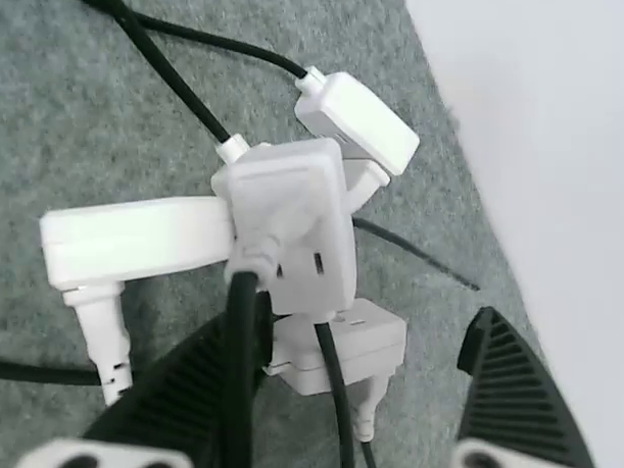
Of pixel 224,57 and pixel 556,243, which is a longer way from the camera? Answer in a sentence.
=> Of pixel 224,57 and pixel 556,243, the one farther from the camera is pixel 556,243.
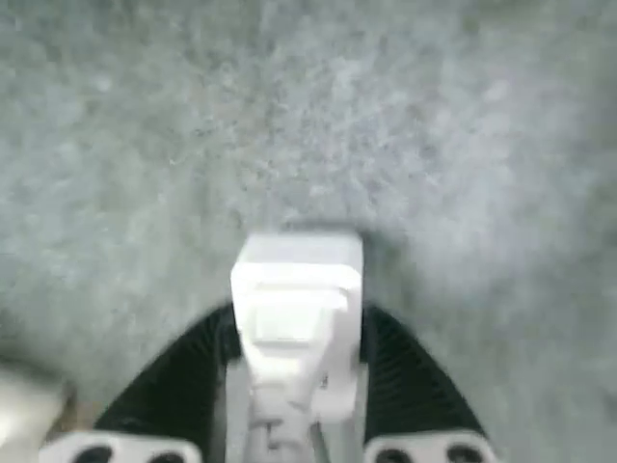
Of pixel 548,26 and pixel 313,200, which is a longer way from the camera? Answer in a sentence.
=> Of pixel 548,26 and pixel 313,200, the one farther from the camera is pixel 313,200.
